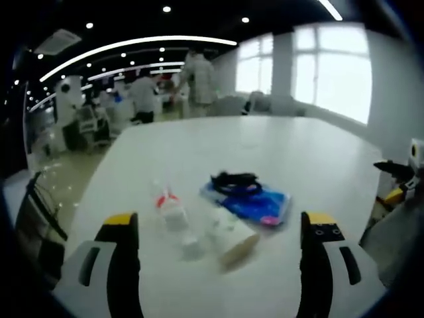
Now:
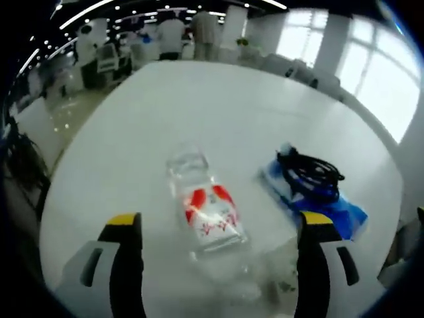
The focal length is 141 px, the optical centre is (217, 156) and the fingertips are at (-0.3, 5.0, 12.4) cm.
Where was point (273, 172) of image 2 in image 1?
[210, 188]
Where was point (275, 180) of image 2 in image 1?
[210, 192]
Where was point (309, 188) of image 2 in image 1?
[229, 190]
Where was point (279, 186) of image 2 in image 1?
[214, 195]
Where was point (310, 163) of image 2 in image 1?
[239, 178]
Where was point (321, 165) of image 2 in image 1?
[244, 177]
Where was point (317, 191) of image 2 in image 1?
[235, 191]
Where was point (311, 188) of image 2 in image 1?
[230, 190]
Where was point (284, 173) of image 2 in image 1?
[216, 187]
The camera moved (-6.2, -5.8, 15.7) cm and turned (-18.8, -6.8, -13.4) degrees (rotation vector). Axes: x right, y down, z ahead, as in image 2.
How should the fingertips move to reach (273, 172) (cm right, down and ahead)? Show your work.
In image 1: (210, 188)
Lens distortion: too large to triangulate
Depth: about 18.8 cm
Right of the camera: about 8.0 cm
Down from the camera: about 2.3 cm
Offset = (right, down, depth) - fingertips = (8.0, 2.3, 18.8) - (-0.3, 5.0, 12.4) = (8.3, -2.7, 6.4) cm
Between the fingers? no
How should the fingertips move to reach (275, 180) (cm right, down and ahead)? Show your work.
In image 1: (210, 192)
Lens distortion: too large to triangulate
Depth: about 18.3 cm
Right of the camera: about 8.0 cm
Down from the camera: about 3.4 cm
Offset = (right, down, depth) - fingertips = (8.0, 3.4, 18.3) - (-0.3, 5.0, 12.4) = (8.3, -1.6, 5.9) cm
Between the fingers? no
